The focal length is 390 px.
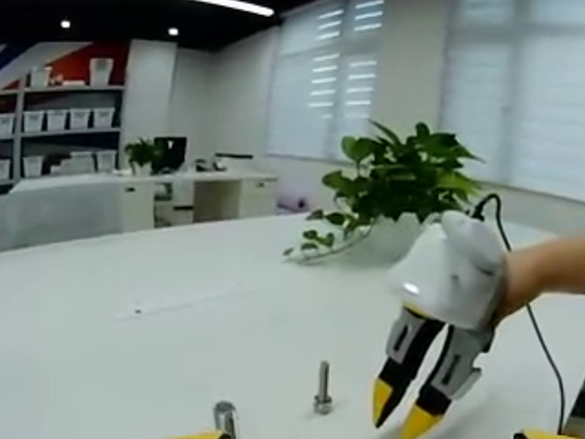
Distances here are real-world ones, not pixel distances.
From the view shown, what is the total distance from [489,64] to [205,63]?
3914 mm

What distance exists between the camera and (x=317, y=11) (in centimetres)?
365.3

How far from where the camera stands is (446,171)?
3.216 ft

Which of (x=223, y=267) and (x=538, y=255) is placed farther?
(x=223, y=267)

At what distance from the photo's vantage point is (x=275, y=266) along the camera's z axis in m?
0.905

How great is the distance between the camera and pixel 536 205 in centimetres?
199.6

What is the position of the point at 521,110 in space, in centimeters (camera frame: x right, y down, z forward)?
(139.0, -73.2, 205.2)

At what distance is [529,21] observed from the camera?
196.1 centimetres

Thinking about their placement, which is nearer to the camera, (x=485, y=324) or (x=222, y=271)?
(x=485, y=324)

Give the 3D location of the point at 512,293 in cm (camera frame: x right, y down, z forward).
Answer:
(17.5, 5.6, 26.8)

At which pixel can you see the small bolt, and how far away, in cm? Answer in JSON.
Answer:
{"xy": [322, 392], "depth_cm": 37.2}

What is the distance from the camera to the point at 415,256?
26.5cm

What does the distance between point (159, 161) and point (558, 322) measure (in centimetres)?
305.8

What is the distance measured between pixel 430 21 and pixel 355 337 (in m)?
2.786

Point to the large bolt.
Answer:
(231, 432)

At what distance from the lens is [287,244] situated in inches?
43.72

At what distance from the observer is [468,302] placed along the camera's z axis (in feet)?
0.782

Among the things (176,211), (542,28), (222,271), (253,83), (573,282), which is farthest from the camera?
(253,83)

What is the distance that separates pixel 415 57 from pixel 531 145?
114.3 cm
